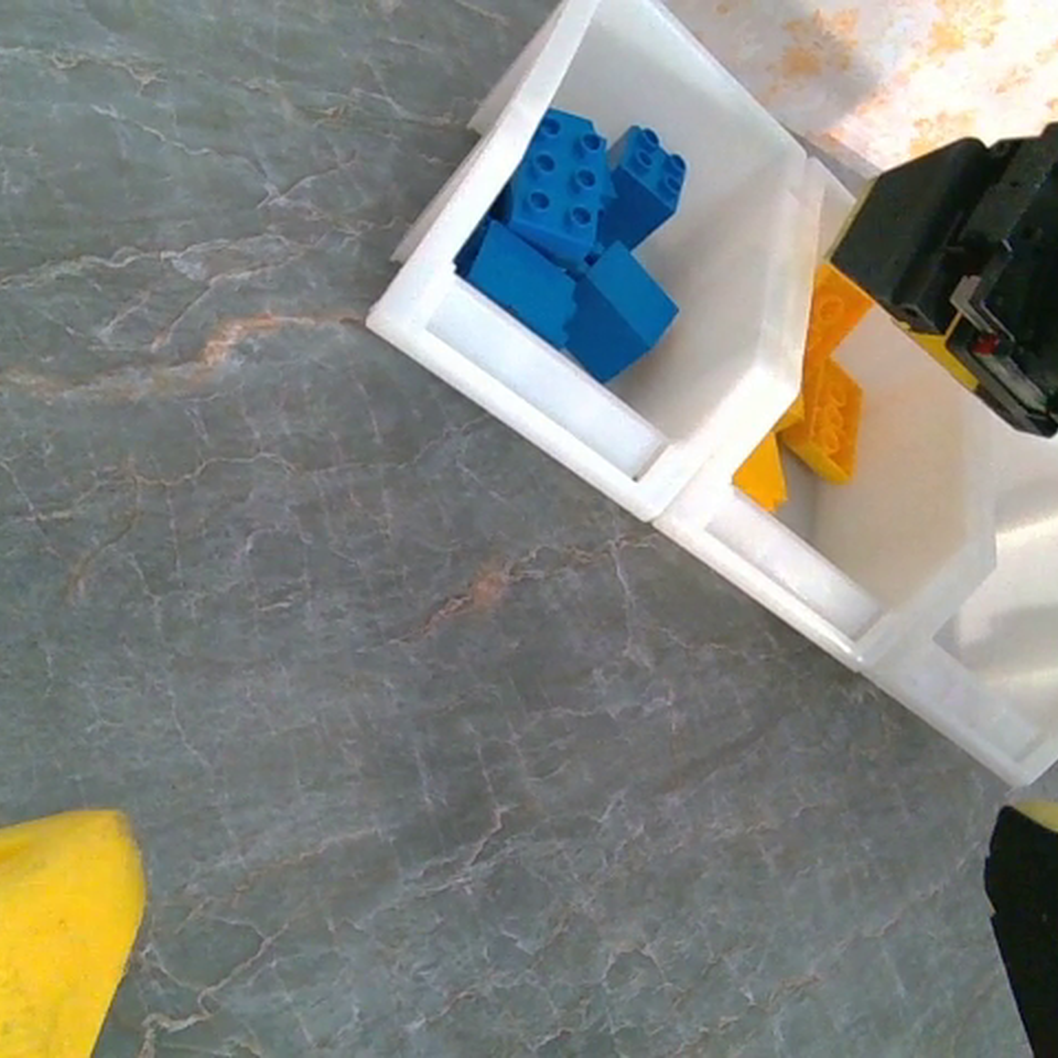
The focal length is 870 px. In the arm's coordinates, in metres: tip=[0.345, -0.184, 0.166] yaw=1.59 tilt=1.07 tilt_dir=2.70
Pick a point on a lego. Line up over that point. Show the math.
Lego: pixel (624, 314)
Where the gripper would land: (155, 906)
Error right in the picture ≈ 0.122 m
Error up in the picture ≈ 0.210 m
Picture right, in the arm's axes = (cos(yaw), sin(yaw)) = (cos(1.59), sin(1.59)) = (-0.019, 1.000)
Picture up, in the arm's axes = (-sin(yaw), cos(yaw)) = (-1.000, -0.019)
Move = error right × picture right + error up × picture up = 0.122 × (-0.019, 1.000) + 0.210 × (-1.000, -0.019) = (-0.212, 0.118) m
Target = tip + move = (0.345, -0.184) + (-0.212, 0.118) = (0.133, -0.066) m
Length of the move = √((-0.212)² + 0.118²) = 0.243 m
Already lined up (within 0.02 m)? 0.243 ≥ 0.02, so no
